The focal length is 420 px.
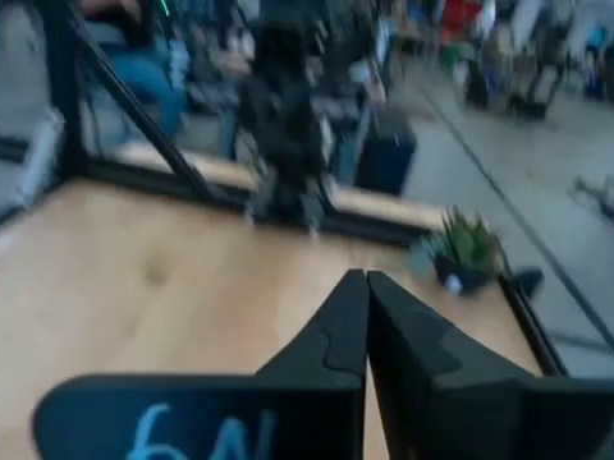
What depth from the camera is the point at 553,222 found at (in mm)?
3063

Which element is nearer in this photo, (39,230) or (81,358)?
(81,358)

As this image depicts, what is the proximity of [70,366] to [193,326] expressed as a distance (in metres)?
0.121

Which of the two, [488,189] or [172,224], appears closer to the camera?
[172,224]

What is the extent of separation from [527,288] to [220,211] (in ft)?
1.631

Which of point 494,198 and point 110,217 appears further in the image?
point 494,198

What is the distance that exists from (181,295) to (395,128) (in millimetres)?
1951

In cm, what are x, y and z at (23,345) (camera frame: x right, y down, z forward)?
(-27.4, 11.2, 40.7)

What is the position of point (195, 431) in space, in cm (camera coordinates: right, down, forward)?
(-1.0, 1.8, 3.8)

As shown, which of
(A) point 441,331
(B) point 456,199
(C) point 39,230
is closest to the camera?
(A) point 441,331

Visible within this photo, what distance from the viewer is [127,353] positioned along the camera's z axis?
42.0 centimetres

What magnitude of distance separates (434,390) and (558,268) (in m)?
2.886

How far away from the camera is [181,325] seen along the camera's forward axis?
1.524 feet

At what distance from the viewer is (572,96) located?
4617mm

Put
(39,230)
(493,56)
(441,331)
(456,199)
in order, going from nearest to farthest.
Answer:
(441,331) < (39,230) < (456,199) < (493,56)

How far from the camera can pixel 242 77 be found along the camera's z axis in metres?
0.413

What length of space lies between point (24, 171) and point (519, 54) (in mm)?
5127

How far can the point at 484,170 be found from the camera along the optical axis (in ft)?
12.359

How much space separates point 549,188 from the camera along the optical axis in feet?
12.074

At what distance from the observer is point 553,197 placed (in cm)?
351.1

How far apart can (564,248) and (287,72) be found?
2925mm

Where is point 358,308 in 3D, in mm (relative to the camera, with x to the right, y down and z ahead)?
(11, 16, 85)

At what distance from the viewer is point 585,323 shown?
2102 millimetres
